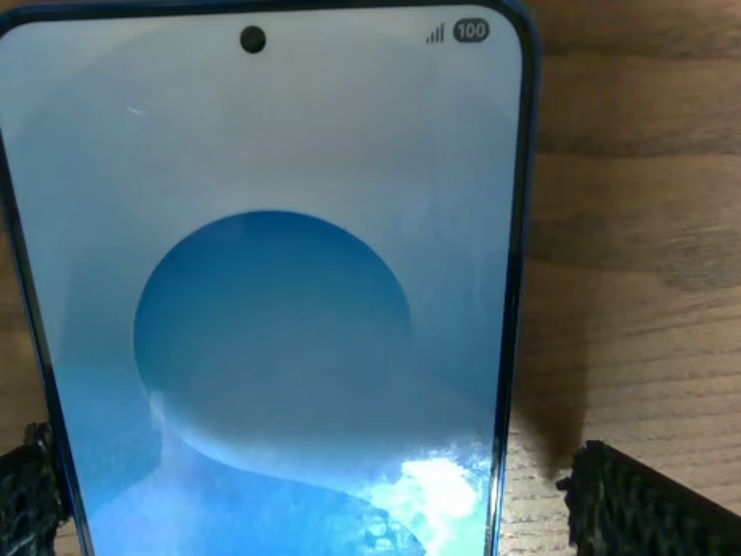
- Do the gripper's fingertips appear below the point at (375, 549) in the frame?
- no
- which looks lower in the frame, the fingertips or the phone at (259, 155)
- the fingertips
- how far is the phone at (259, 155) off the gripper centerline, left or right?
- 0.8 cm left
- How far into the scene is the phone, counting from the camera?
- 7.2 cm
